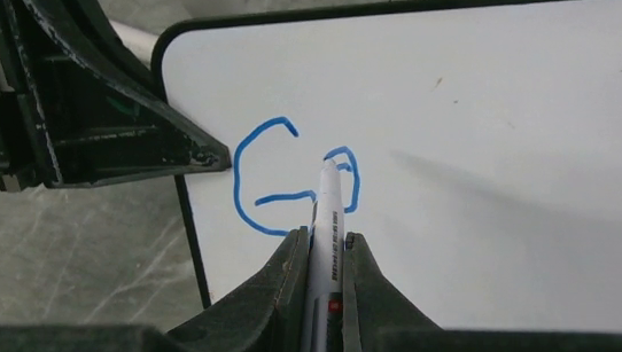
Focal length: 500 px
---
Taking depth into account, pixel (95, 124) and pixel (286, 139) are 9.4 centimeters apart.
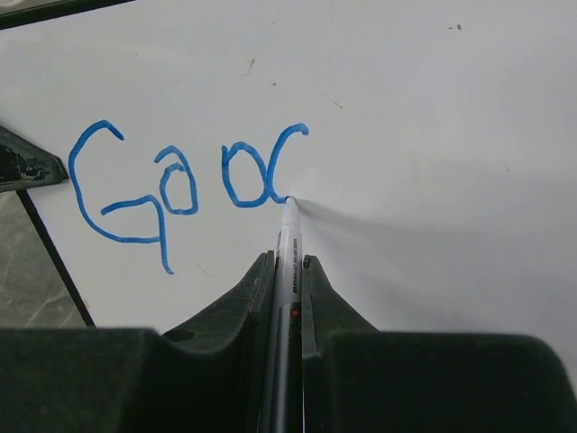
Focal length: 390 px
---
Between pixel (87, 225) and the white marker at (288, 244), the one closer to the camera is the white marker at (288, 244).
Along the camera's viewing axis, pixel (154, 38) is 16.9 centimeters out.
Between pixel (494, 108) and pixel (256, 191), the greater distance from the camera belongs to pixel (256, 191).
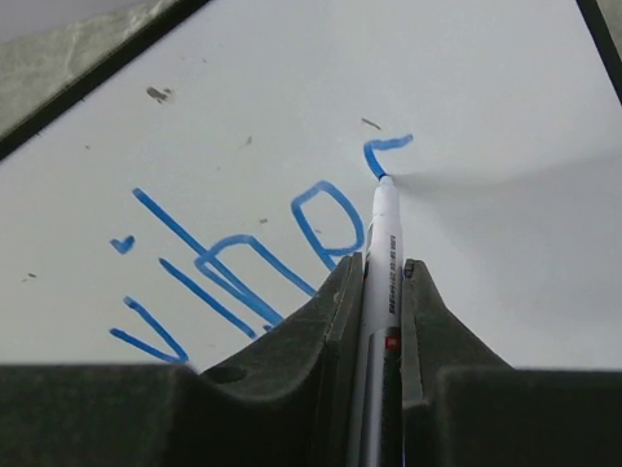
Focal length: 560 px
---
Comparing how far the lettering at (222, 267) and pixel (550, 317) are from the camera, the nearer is the lettering at (222, 267).
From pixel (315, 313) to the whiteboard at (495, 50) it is 10.0 centimeters.
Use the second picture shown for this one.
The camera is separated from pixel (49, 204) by 21.5 centimeters.
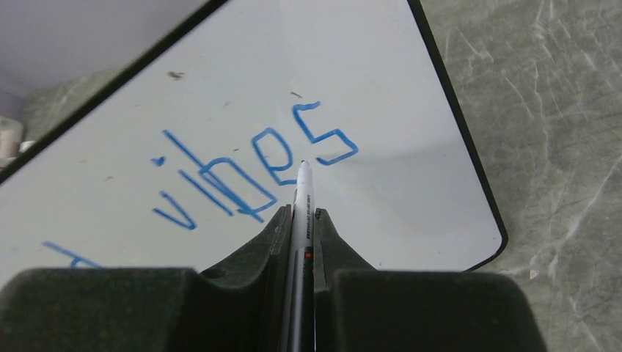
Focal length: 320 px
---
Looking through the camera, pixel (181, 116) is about 18.0 centimeters away.
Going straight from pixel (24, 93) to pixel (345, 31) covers 86.5 centimeters.
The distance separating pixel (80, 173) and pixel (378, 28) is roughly 19.1 centimeters.
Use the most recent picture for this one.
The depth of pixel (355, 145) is 20.6 centimeters.
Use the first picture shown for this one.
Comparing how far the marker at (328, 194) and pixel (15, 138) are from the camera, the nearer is the marker at (328, 194).
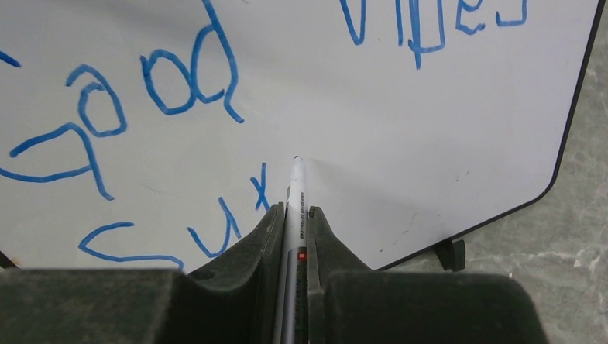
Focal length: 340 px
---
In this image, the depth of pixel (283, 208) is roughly 14.0 centimeters.
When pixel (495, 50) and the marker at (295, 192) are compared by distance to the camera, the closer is the marker at (295, 192).
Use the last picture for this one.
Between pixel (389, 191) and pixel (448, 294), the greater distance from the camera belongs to pixel (389, 191).
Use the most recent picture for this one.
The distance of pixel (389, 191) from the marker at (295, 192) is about 13.9 centimeters.
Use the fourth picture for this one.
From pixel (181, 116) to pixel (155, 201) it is 6.2 centimeters.
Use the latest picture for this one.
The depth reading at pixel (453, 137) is 26.9 centimeters.
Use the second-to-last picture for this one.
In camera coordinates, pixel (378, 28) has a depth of 17.1 centimeters.
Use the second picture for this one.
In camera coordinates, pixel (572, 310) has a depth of 19.1 centimeters.
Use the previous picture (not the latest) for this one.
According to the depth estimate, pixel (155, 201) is 20.5 centimeters from the camera.
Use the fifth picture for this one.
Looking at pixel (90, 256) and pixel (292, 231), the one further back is pixel (90, 256).
